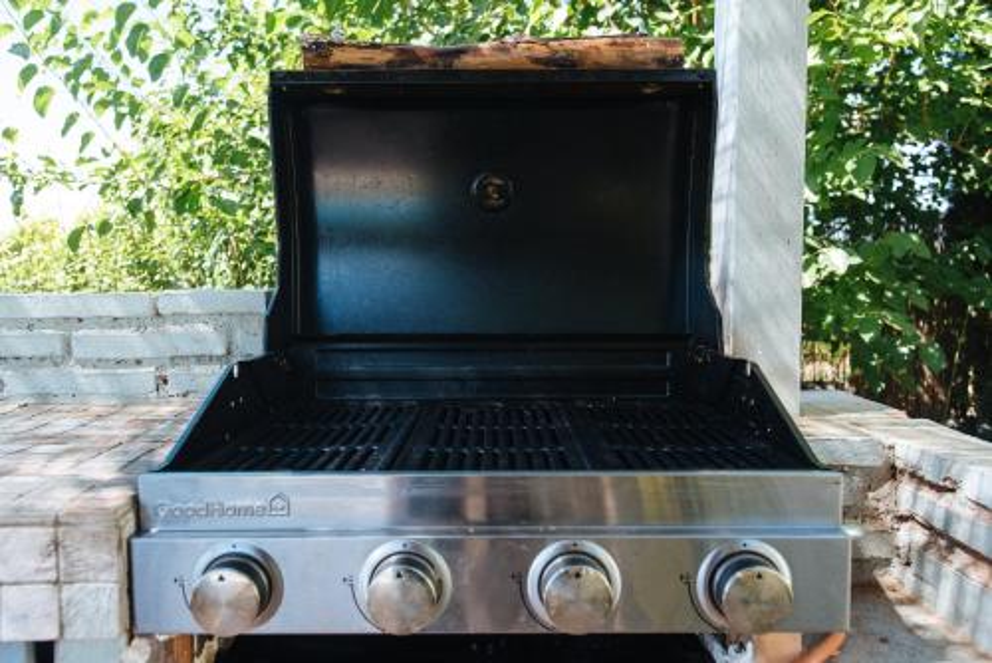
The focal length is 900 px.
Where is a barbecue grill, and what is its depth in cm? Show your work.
Position in the image: (495, 386)
Edge pixels: (203, 403), (762, 380)
Size in the image = sqrt((762 - 203)^2 + (403 - 380)^2) = 559 px
Physical size: about 77.9 cm
Depth = focal length * physical size / size in the image = 900 * 77.9 / 559 = 125.4 cm
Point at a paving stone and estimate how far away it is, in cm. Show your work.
Position in the image: (94, 610)
Edge pixels: (62, 612), (125, 610)
Size in the image = sqrt((125 - 62)^2 + (612 - 610)^2) = 63 px
Physical size: about 6.7 cm
Depth = focal length * physical size / size in the image = 900 * 6.7 / 63 = 95.7 cm
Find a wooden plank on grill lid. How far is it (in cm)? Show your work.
Position in the image: (496, 56)
Edge pixels: (306, 56), (679, 52)
Size in the image = sqrt((679 - 306)^2 + (56 - 52)^2) = 373 px
Physical size: about 53.9 cm
Depth = focal length * physical size / size in the image = 900 * 53.9 / 373 = 130.1 cm
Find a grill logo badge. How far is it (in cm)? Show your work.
Position in the image: (227, 509)
Edge pixels: (155, 511), (288, 507)
Size in the image = sqrt((288 - 155)^2 + (511 - 507)^2) = 133 px
Physical size: about 14.0 cm
Depth = focal length * physical size / size in the image = 900 * 14.0 / 133 = 94.7 cm
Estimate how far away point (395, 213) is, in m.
1.38
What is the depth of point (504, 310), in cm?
138.0
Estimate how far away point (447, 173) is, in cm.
137.7
